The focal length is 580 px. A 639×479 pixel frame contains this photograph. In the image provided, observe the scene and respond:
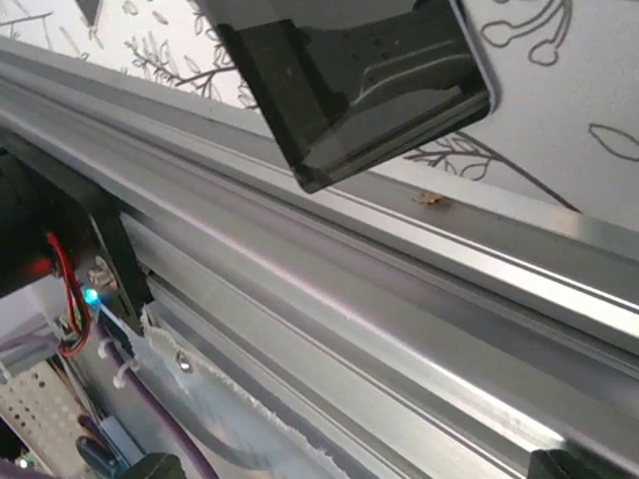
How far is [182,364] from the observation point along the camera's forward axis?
0.235m

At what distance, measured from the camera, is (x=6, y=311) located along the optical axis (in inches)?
24.45

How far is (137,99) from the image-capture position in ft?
0.658

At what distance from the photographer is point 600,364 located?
0.291 ft

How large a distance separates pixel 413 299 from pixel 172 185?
0.101m

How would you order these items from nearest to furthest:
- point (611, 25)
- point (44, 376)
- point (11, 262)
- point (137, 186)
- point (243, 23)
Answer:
1. point (611, 25)
2. point (243, 23)
3. point (137, 186)
4. point (11, 262)
5. point (44, 376)

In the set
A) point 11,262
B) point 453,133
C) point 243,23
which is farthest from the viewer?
point 11,262

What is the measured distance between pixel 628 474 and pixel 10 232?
272 mm

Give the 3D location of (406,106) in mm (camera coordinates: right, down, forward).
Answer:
(13, -20, 88)

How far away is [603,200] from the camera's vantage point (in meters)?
0.070

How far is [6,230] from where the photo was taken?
0.274 metres

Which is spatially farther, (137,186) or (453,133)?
(137,186)

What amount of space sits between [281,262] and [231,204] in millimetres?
31

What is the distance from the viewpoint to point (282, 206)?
15.0 cm

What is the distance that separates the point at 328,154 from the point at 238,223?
56 millimetres

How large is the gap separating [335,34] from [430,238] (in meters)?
0.041

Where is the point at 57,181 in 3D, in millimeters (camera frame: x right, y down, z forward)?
(-107, -23, 246)

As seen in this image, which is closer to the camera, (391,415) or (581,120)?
(581,120)

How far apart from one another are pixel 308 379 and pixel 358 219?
0.185 ft

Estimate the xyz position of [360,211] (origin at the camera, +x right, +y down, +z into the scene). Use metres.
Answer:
(0.009, -0.006, 0.125)

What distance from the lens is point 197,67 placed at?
0.134 meters

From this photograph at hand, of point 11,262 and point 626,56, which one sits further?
point 11,262

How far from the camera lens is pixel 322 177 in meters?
0.114
